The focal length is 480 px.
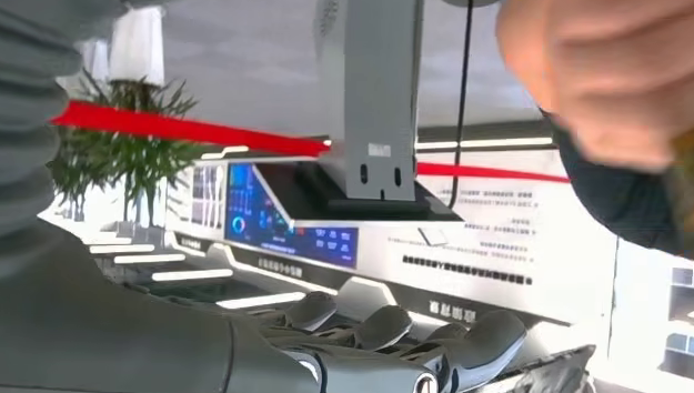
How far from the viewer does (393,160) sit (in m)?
1.22

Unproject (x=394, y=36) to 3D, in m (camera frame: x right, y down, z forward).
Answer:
(0.126, -0.414, 1.255)

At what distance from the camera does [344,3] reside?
1191mm

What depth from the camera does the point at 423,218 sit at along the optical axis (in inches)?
48.23

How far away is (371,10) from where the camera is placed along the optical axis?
121.8 cm

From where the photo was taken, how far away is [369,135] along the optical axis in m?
1.20

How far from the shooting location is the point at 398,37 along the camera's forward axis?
1.26 metres

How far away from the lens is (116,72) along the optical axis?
8.635 ft

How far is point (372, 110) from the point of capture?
1214 mm

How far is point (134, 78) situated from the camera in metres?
2.62
